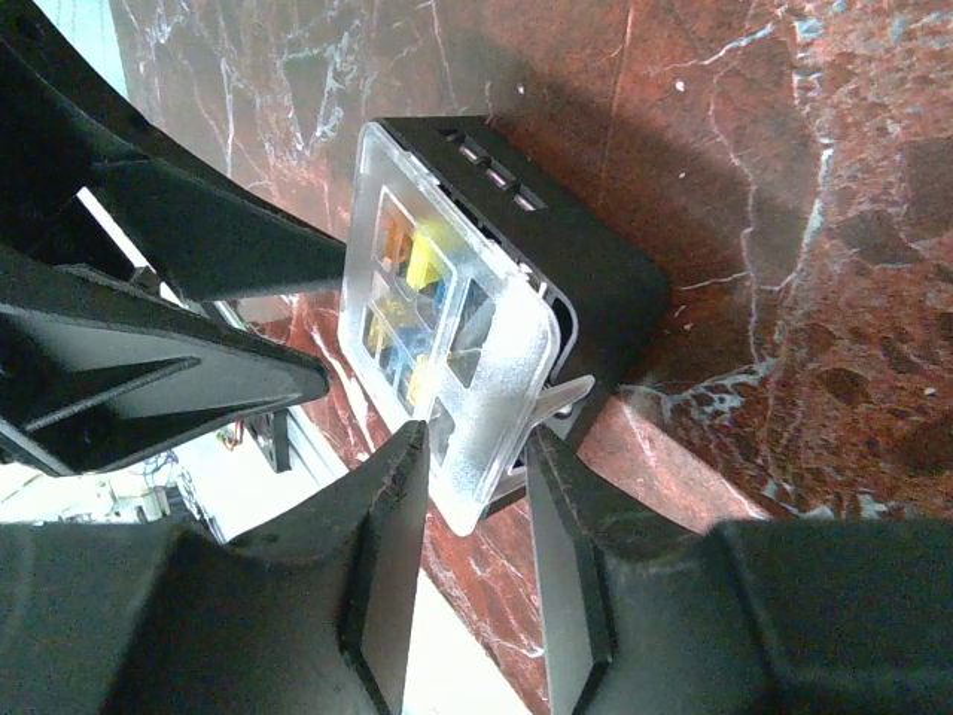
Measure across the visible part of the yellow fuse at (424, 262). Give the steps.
True span ~ 1.3 cm
Edge pixels: (424, 234), (424, 286)
Span in the image = 286 - 234 = 52 px
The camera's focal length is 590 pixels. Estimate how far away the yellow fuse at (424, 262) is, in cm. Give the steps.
Distance = focal length * true span / span in the image = 590 * 1.3 / 52 = 14.8 cm
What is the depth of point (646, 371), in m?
0.147
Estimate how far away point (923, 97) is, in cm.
9.0
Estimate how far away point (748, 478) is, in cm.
13.2
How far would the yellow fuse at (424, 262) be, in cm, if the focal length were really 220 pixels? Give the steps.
Distance = focal length * true span / span in the image = 220 * 1.3 / 52 = 5.5 cm
